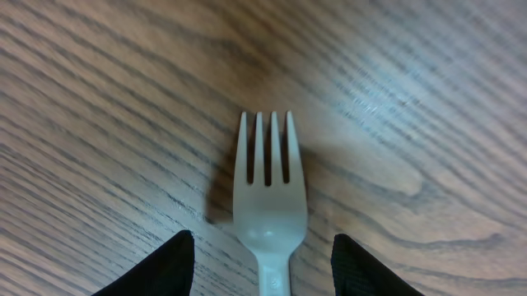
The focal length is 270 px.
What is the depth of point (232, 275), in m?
0.115
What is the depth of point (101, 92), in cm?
9.6
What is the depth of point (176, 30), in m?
0.089
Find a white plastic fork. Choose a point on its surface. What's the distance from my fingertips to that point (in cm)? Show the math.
Where the fingertips would meet: at (262, 243), depth ≈ 9.5 cm
White plastic fork: at (269, 206), depth ≈ 9.8 cm
Forward = object depth - fingertip depth = 9.8 - 9.5 = 0.3 cm
Right of the fingertips ≈ 0.3 cm
Down from the fingertips ≈ -1.3 cm
Straight-line distance = √(forward² + right² + down²) = √(0.3² + 0.3² + (-1.3)²) = 1.4 cm
